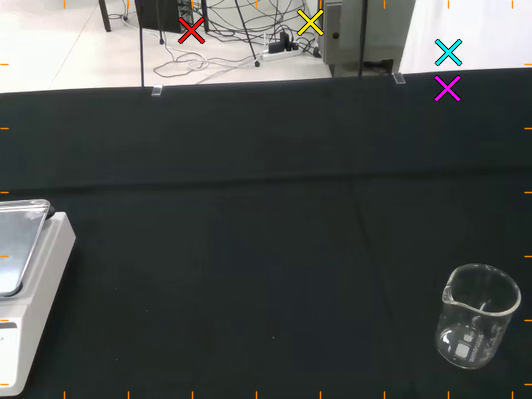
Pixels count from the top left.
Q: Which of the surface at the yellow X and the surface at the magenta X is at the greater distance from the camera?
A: surface at the yellow X
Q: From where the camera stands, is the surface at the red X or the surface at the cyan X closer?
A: surface at the cyan X
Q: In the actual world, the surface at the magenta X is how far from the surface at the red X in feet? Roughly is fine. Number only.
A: 7
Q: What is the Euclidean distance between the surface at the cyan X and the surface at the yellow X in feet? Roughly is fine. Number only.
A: 5
